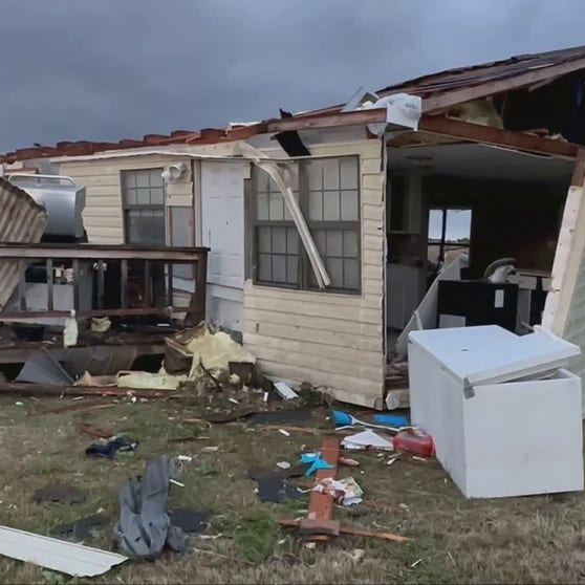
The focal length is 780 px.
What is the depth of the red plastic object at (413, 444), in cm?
542.6
